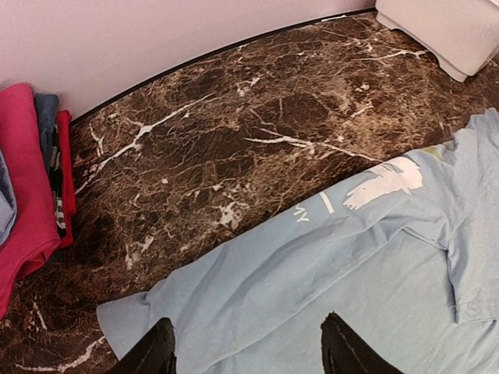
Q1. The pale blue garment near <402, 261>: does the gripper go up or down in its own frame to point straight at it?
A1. Down

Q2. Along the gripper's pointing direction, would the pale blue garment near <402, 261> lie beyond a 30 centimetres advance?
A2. No

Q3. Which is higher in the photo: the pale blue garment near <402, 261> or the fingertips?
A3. The pale blue garment near <402, 261>

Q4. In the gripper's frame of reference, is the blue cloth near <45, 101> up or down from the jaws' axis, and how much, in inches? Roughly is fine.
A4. 3 inches up

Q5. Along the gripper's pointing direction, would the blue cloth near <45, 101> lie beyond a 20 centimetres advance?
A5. Yes

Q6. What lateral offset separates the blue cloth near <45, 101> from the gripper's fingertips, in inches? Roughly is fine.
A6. 11 inches to the left

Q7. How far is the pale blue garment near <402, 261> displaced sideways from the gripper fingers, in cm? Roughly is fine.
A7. 16 centimetres to the right

